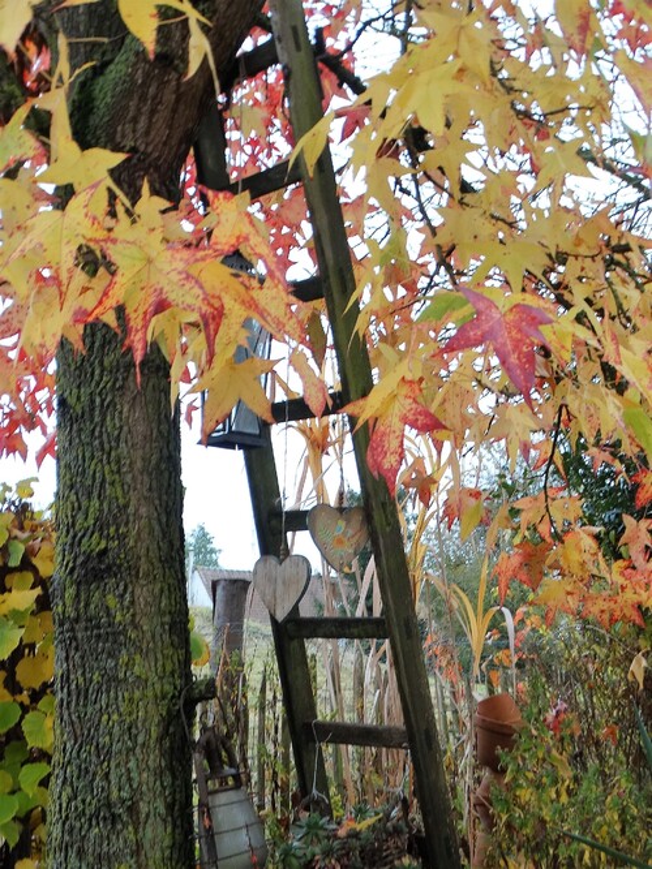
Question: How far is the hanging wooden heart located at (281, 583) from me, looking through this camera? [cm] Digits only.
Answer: 266.5

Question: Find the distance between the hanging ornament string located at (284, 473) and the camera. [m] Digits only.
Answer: 2.727

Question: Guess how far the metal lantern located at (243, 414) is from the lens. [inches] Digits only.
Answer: 104.1

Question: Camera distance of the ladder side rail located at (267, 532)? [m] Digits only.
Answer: 2.786

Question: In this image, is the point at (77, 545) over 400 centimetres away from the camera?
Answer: No

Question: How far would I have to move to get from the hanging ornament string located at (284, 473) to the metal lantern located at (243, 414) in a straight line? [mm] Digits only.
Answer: 167

